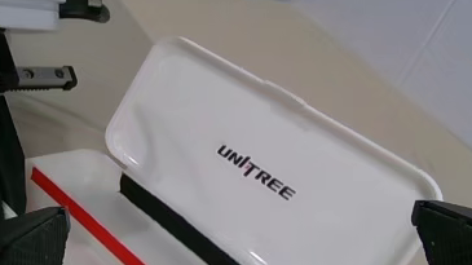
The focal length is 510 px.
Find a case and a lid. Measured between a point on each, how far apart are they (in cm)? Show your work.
Case: at (238, 210), depth ≈ 31.2 cm
Lid: at (290, 190), depth ≈ 29.7 cm
Difference across the image ≈ 3.2 cm
Depth difference = 31.2 − 29.7 = 1.5 cm
Straight-line distance = √(difference across the image² + depth difference²) = √(3.2² + 1.5²) = 3.5 cm
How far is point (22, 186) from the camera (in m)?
0.274
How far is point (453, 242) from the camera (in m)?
0.087
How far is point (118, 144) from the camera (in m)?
0.339
